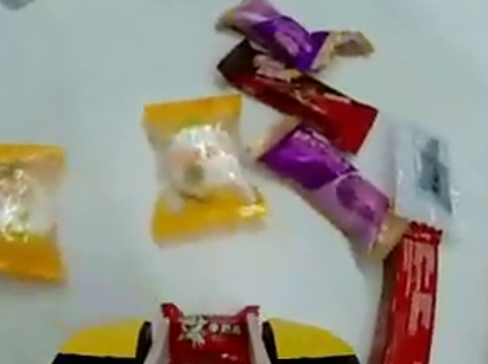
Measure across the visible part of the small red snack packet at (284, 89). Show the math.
Physical size ≈ 9.4 cm
Edge pixels: (225, 58), (367, 133)
Apparent size = sqrt((367 - 225)^2 + (133 - 58)^2) = 161 px
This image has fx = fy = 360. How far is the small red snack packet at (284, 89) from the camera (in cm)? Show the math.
Distance = focal length * physical size / apparent size = 360 * 9.4 / 161 = 21.0 cm
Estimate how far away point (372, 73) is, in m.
0.226
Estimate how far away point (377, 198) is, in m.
0.157
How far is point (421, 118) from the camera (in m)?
0.205
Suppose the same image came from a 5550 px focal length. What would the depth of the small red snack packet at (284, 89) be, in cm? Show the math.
Distance = focal length * physical size / apparent size = 5550 * 9.4 / 161 = 324.0 cm
